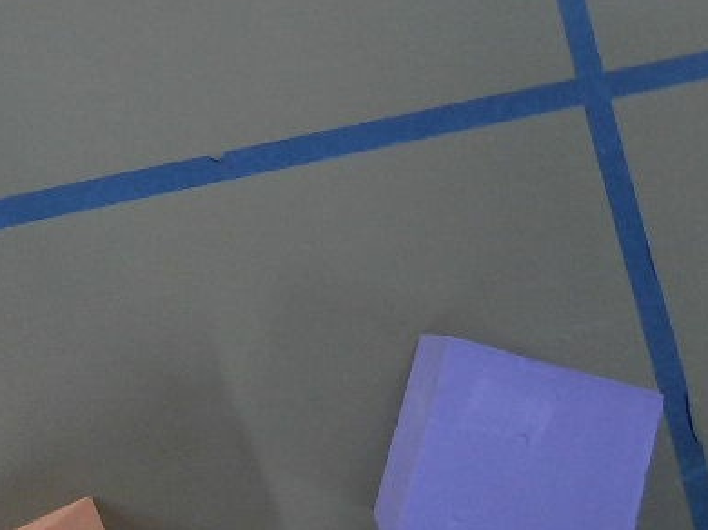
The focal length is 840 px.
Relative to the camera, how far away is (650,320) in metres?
0.278

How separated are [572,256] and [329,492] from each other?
0.110 metres

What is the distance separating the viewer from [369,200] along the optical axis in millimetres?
276

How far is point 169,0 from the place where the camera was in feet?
0.903

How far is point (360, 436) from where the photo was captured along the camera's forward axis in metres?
0.273

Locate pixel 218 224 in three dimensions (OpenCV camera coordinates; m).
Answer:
(-0.044, -0.013, 0.273)

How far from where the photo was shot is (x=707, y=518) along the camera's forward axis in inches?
10.91

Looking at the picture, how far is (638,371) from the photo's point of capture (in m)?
0.278

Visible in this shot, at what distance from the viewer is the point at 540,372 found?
0.216 m

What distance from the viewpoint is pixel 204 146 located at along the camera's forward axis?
0.274 metres

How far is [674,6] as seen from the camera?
0.283 m

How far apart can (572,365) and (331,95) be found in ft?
0.391

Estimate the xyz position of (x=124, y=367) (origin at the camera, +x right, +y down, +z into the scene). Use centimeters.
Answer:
(-7.3, 3.2, 27.0)

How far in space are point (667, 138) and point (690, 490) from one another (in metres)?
0.116

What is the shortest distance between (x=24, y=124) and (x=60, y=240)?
0.130 ft

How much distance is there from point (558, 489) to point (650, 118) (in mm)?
134

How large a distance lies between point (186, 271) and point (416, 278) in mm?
75

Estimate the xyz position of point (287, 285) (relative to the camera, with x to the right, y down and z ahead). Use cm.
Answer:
(-2.1, 0.7, 27.4)
